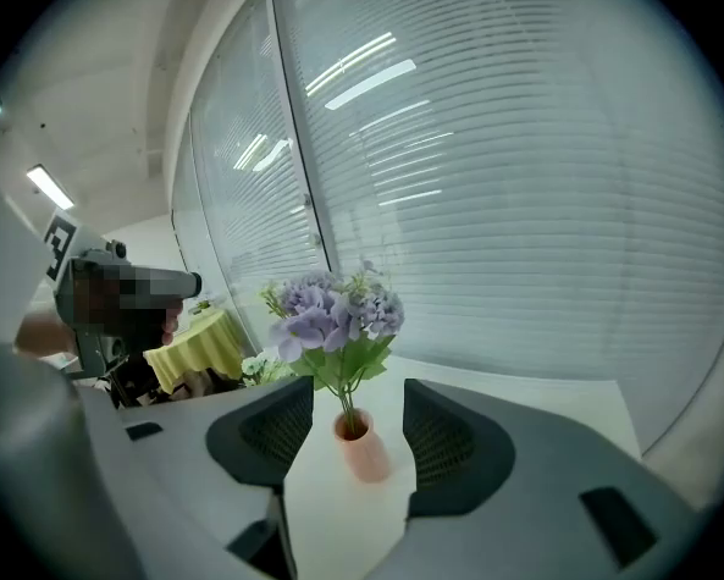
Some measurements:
[request] Depth estimate for pixel 370,160, please. [centimetres] Answer in JSON.
[reply] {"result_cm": 33.5}
[request] camera-to-pixel 243,319 minus camera-to-pixel 325,416 in centimetres? Answer in JSON.
[reply] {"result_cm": 90.1}
[request] distance camera pixel 386,268
[centimetres] Answer in JSON.
[reply] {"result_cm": 41.6}
